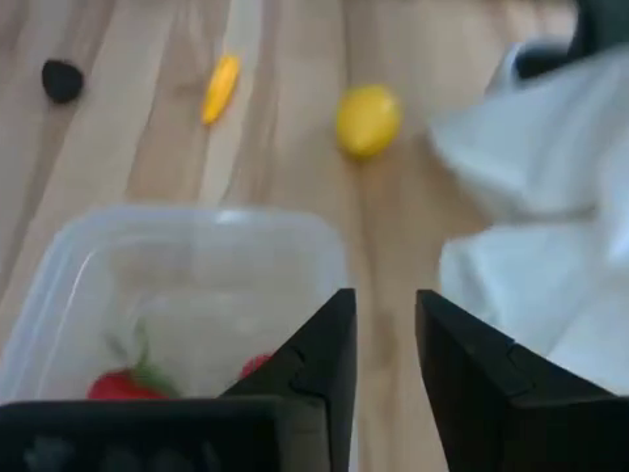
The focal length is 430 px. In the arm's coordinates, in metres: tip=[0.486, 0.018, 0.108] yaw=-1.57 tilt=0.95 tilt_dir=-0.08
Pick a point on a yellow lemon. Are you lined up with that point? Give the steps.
Yellow lemon: at (371, 112)
Spot straight below the gripper: (354, 404)
Offset right in the image ≈ 0.006 m
Offset up in the image ≈ 0.164 m
Image right, in the arm's axes = (cos(yaw), sin(yaw)) = (cos(-1.57), sin(-1.57)) = (0.001, -1.000)
Image up, in the arm's axes = (-sin(yaw), cos(yaw)) = (1.000, 0.001)
Move = offset right × image right + offset up × image up = 0.006 × (0.001, -1.000) + 0.164 × (1.000, 0.001) = (0.164, -0.006) m
New position = tip + move = (0.486, 0.018) + (0.164, -0.006) = (0.650, 0.012) m
Length of the move = √(0.164² + (-0.006)²) = 0.164 m
Lined up (within 0.02 m)? 0.164 ≥ 0.02, so no
